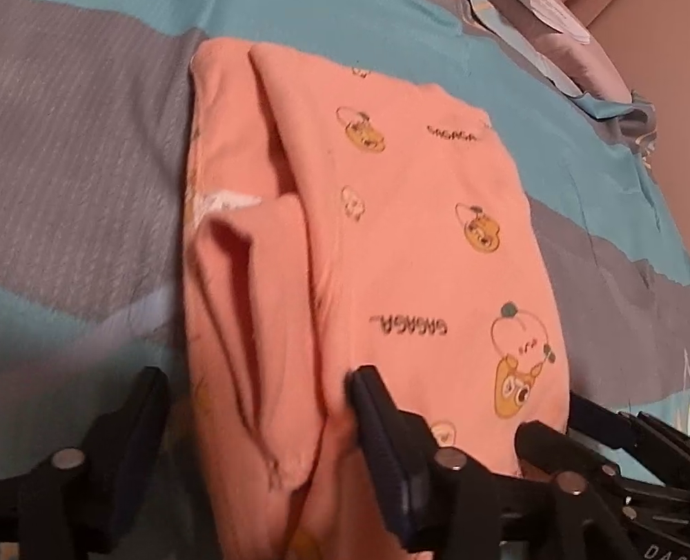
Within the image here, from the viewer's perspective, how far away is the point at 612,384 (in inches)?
10.86

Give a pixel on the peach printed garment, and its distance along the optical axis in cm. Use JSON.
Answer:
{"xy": [401, 233], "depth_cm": 16.2}

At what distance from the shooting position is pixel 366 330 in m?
0.13

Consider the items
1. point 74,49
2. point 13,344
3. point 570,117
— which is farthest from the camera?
point 570,117

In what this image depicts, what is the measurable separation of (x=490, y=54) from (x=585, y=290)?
0.28 meters

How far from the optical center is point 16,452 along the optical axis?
0.265ft

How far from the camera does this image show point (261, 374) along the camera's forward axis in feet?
0.34

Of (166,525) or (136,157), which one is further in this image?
(136,157)

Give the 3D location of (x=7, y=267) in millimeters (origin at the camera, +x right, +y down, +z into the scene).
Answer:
(-102, -4, 99)

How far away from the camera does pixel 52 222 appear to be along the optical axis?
0.374 feet

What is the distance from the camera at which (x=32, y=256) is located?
0.11 meters

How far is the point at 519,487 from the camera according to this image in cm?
7.7

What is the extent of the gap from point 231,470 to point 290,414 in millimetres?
22

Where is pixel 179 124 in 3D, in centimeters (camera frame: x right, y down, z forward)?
(-6.8, -6.6, 16.0)

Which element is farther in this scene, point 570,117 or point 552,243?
point 570,117

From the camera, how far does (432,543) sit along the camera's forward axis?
0.07 m

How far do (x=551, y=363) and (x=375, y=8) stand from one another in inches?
12.40

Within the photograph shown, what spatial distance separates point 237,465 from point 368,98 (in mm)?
173
